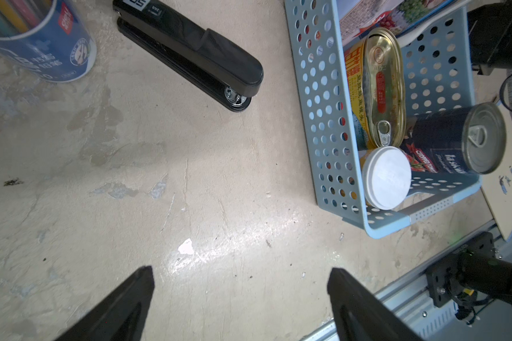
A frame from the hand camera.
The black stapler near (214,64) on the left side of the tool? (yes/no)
Yes
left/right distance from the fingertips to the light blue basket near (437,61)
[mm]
Right 272 millimeters
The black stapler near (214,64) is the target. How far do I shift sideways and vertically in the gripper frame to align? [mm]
Left 26 millimeters / up 87 millimeters
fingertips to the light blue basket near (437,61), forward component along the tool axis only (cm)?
Around 24.1 centimeters
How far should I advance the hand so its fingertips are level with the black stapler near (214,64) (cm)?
Around 13.3 centimeters
